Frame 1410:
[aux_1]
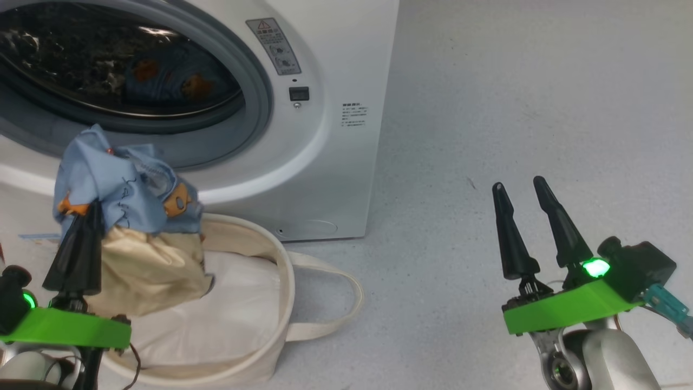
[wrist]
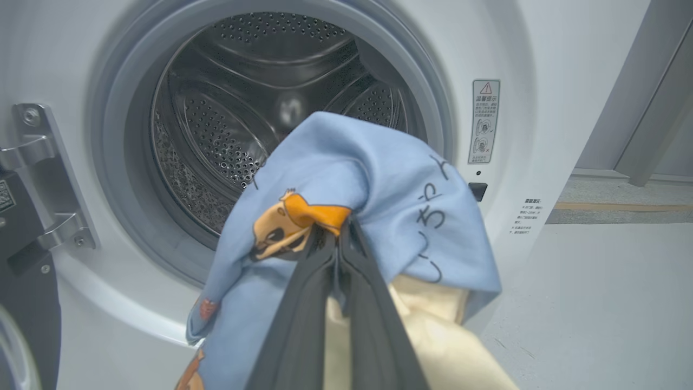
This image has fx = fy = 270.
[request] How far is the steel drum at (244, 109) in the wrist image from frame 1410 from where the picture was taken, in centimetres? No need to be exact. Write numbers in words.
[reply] Fifty-three centimetres.
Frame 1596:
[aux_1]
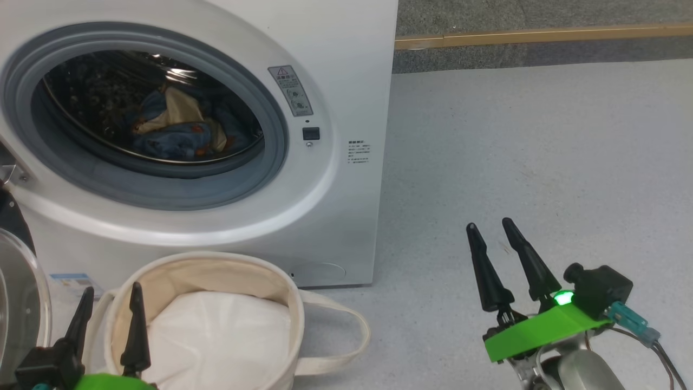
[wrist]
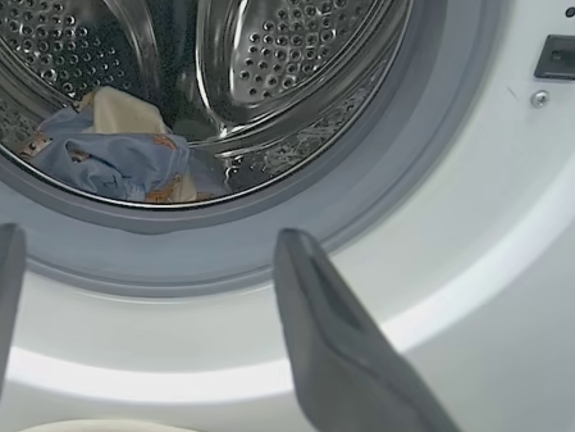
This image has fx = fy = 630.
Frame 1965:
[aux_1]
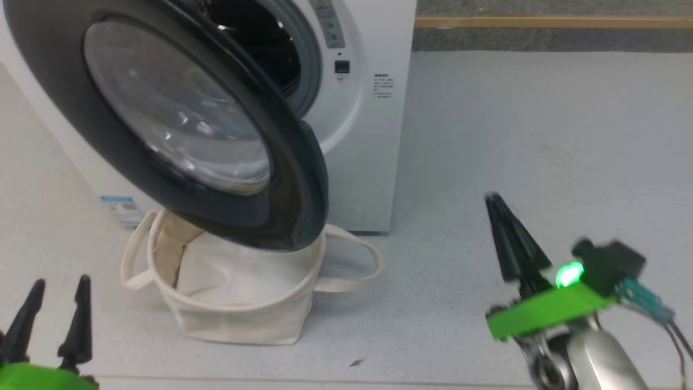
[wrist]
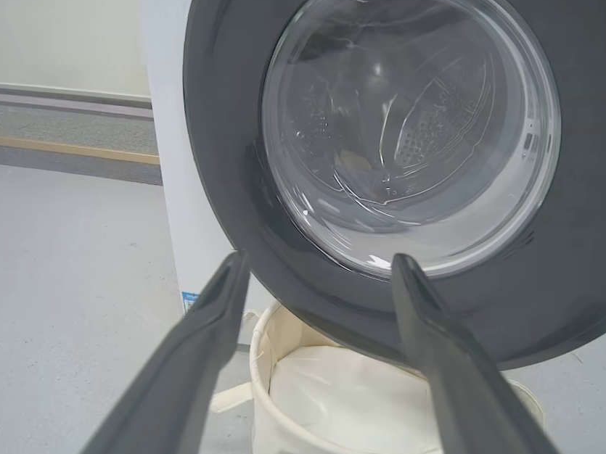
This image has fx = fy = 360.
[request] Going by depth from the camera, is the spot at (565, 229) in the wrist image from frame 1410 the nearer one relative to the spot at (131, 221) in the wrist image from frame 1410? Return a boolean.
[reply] False
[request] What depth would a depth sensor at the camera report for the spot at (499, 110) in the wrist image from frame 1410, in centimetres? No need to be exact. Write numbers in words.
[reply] Twenty-four centimetres.
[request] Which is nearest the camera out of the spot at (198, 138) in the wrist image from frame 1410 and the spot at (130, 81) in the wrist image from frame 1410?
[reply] The spot at (130, 81) in the wrist image from frame 1410.
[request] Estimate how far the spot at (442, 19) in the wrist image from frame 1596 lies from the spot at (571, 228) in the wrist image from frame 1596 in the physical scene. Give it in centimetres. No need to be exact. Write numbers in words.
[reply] Thirteen centimetres.
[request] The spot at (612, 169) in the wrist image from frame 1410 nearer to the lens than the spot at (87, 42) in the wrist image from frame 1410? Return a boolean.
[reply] False
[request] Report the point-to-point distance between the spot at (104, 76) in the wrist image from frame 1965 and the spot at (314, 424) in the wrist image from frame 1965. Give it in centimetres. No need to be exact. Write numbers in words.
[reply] One hundred thirty-six centimetres.
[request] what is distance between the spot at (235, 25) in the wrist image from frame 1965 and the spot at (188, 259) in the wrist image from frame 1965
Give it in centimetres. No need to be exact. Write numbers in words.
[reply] Thirty-three centimetres.
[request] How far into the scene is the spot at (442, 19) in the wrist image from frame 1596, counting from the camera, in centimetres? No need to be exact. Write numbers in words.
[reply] Thirty-one centimetres.
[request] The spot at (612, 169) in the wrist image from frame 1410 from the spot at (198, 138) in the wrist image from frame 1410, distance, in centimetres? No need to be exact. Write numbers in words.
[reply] Two hundred five centimetres.
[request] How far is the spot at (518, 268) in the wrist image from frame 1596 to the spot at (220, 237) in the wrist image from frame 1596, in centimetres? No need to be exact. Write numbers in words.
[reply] Seventeen centimetres.
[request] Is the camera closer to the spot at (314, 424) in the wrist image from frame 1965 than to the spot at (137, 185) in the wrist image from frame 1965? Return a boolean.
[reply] True
